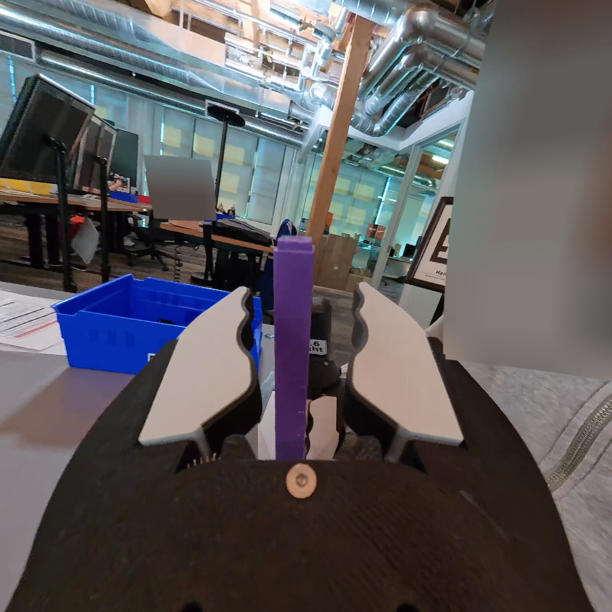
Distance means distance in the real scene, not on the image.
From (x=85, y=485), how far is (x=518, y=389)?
1.085 ft

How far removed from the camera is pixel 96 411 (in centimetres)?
33.1

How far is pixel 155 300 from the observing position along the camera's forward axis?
0.561 m

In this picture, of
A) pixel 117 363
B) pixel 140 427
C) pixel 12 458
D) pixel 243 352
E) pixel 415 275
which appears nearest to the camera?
pixel 140 427

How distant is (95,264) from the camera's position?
9.888ft

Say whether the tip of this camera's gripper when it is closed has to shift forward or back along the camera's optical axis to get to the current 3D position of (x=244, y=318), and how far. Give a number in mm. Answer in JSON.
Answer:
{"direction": "back", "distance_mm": 43}

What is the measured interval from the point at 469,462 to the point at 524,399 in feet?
0.870

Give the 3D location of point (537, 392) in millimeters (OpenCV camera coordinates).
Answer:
(217, 81, 241)

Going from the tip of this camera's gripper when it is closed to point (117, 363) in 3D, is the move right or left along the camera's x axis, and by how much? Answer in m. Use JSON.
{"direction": "left", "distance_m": 0.290}

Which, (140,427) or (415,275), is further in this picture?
(415,275)

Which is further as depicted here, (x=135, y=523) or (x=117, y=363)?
(x=117, y=363)

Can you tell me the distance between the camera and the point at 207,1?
2890 millimetres

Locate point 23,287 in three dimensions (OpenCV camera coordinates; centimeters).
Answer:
(-65.1, -4.2, 59.2)

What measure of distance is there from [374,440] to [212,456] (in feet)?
0.137

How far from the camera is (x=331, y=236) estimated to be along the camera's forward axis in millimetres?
4472

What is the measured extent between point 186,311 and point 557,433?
23.89 inches

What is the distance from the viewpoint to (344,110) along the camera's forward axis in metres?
2.560

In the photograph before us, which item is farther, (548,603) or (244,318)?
(244,318)

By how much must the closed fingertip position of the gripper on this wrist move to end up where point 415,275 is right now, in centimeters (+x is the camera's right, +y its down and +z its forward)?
(36.5, -9.2, 70.5)

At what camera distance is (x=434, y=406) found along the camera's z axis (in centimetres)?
6.8

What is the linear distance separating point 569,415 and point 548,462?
0.138 feet

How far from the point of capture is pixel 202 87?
438.7cm

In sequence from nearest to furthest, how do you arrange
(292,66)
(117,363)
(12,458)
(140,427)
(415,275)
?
(140,427)
(12,458)
(117,363)
(415,275)
(292,66)

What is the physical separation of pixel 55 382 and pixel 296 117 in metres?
5.673

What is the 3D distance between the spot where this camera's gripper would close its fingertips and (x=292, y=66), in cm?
486.7

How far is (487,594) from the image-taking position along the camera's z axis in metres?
0.038

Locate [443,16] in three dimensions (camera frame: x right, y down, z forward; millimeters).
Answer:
(967, -2031, 1801)
